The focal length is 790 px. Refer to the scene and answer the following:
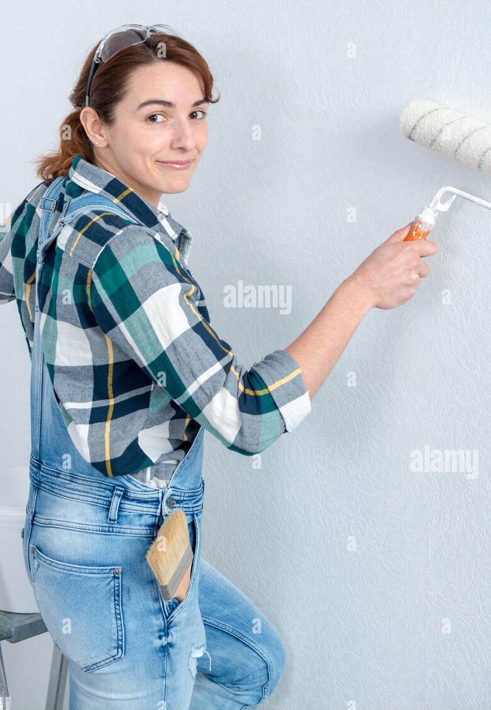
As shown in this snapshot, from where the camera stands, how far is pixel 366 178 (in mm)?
1055

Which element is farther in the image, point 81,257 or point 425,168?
point 425,168

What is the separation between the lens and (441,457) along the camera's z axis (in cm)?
106

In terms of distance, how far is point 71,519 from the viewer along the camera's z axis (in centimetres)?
87

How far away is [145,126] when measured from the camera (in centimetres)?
88

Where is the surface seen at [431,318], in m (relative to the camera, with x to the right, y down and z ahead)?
(0.25, -0.05, 1.04)

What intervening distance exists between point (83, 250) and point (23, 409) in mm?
763

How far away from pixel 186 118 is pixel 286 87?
242 mm

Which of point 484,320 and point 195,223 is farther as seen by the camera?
point 195,223

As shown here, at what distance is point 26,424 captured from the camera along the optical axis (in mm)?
1483

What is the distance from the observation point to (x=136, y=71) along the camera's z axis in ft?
2.87

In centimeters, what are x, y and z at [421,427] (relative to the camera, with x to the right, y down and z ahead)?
(24, 10, 108)

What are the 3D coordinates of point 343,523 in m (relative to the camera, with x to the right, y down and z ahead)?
(0.15, 0.25, 1.17)

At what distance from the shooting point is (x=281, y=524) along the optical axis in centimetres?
124

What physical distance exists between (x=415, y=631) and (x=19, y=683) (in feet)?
2.83

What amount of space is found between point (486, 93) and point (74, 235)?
20.7 inches

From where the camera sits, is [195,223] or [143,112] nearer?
[143,112]

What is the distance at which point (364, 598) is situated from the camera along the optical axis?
3.84 feet

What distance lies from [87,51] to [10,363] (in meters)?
0.57

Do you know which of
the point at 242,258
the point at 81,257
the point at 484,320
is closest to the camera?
the point at 81,257

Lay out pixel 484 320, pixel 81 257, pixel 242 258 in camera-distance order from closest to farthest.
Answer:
pixel 81 257, pixel 484 320, pixel 242 258

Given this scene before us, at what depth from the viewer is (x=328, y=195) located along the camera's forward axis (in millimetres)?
1094

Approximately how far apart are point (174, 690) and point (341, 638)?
390 mm
